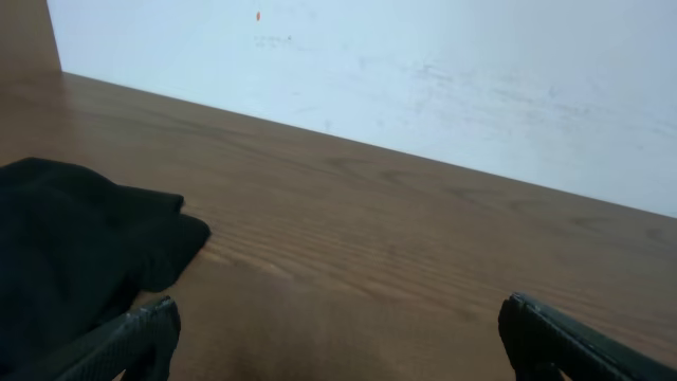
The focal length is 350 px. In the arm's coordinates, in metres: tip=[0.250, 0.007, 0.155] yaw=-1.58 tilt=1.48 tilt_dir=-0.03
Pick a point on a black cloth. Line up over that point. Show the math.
Black cloth: pixel (99, 239)
Going straight down, the gripper lands: below the image
Gap right in the image ≈ -0.157 m
Gap up in the image ≈ 0.136 m
Image right, in the arm's axes = (cos(yaw), sin(yaw)) = (cos(-1.58), sin(-1.58)) = (-0.009, -1.000)
Image up, in the arm's axes = (-sin(yaw), cos(yaw)) = (1.000, -0.009)
Move = gap right × image right + gap up × image up = -0.157 × (-0.009, -1.000) + 0.136 × (1.000, -0.009) = (0.137, 0.156) m
Target = tip + move = (0.250, 0.007) + (0.137, 0.156) = (0.387, 0.163) m
Length of the move = √(0.137² + 0.156²) = 0.208 m
Lined up already (within 0.02 m)? 0.208 ≥ 0.02, so no
